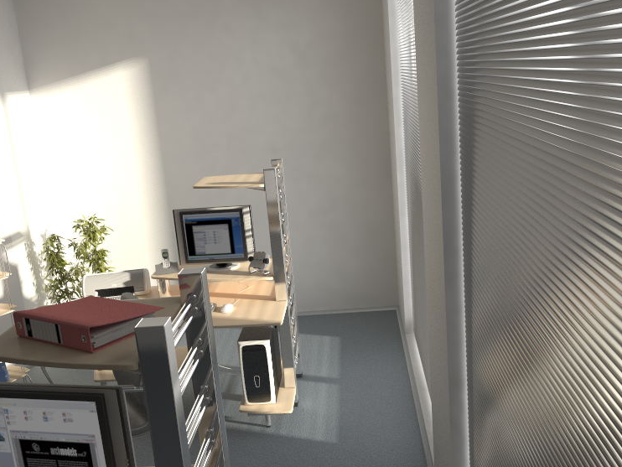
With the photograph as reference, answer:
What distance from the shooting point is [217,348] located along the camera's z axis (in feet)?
19.7

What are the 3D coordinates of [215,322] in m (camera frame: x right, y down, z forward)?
(-0.56, 0.52, 4.35)

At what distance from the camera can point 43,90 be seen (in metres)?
6.32

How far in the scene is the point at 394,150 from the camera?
568cm

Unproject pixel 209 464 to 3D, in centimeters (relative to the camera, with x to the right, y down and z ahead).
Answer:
(-33, 74, 235)

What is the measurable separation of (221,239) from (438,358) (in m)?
2.05

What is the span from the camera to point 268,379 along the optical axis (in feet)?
14.8

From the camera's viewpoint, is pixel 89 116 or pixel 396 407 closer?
pixel 396 407

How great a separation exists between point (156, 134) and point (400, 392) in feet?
10.0

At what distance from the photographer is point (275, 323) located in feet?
14.0

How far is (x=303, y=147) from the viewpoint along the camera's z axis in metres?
6.32

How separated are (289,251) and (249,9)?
7.27ft

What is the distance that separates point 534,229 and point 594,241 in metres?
0.40

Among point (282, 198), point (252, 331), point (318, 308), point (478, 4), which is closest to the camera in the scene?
point (478, 4)

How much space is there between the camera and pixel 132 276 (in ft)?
16.5

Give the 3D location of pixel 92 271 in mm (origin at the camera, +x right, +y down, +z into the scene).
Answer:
(-1802, 313, 6131)

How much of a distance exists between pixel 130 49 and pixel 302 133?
157 centimetres

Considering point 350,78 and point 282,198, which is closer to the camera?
point 282,198

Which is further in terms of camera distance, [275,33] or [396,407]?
[275,33]

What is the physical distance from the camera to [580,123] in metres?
1.24

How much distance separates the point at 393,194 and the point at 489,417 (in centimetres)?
400

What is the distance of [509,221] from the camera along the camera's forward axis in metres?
1.87

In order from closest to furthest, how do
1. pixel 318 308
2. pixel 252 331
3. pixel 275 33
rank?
1. pixel 252 331
2. pixel 275 33
3. pixel 318 308
